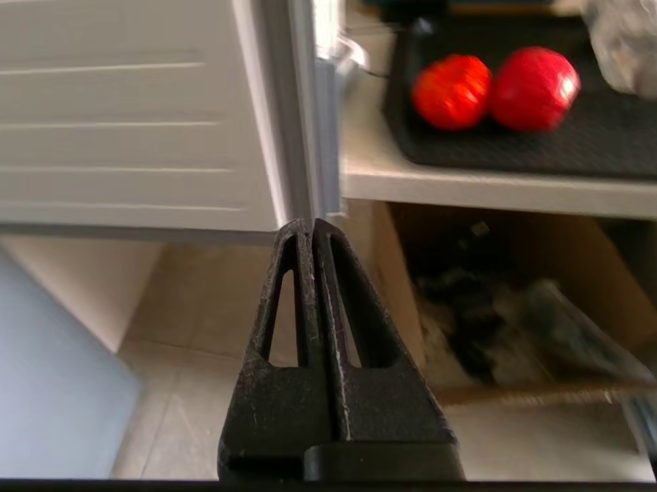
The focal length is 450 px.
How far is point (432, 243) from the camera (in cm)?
135.9
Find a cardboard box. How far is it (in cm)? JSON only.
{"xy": [561, 248], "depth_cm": 108.2}
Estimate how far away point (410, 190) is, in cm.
50.2
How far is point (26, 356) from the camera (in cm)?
82.4
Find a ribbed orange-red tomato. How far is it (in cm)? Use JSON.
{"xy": [452, 87], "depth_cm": 48.1}
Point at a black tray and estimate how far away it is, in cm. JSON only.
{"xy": [625, 137], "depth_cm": 46.3}
